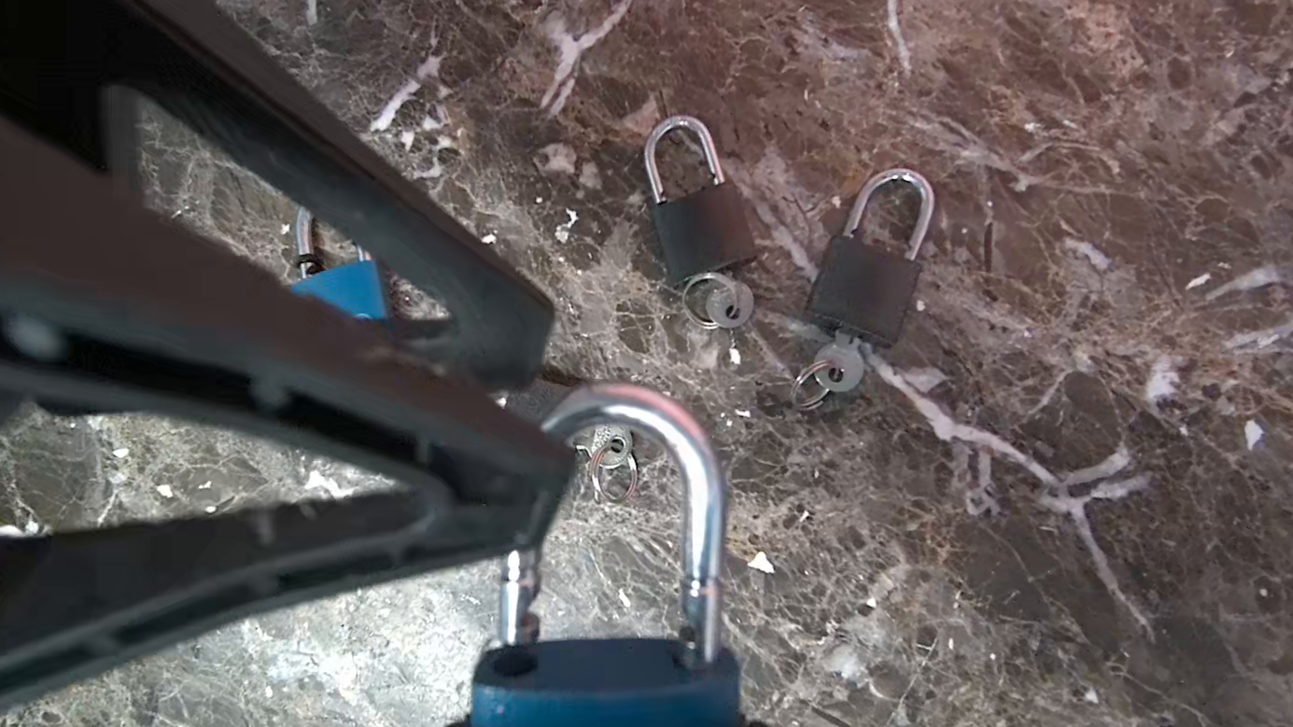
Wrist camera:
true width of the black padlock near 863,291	1.2 in
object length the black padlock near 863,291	2.4 in
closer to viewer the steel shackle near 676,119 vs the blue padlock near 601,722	The blue padlock
